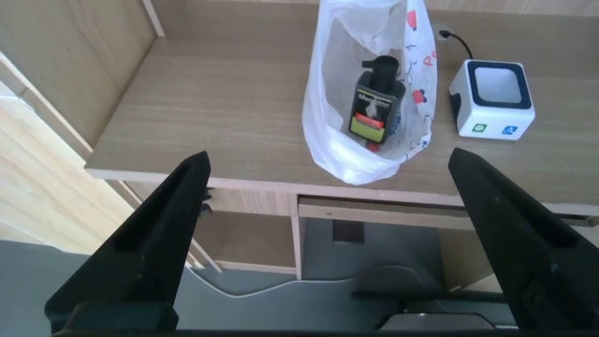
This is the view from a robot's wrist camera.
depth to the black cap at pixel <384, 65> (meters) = 0.383
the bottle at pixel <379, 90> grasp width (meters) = 0.060
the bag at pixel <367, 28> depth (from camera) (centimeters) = 56.2
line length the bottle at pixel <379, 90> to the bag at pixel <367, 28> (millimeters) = 223
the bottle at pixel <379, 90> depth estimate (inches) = 15.9
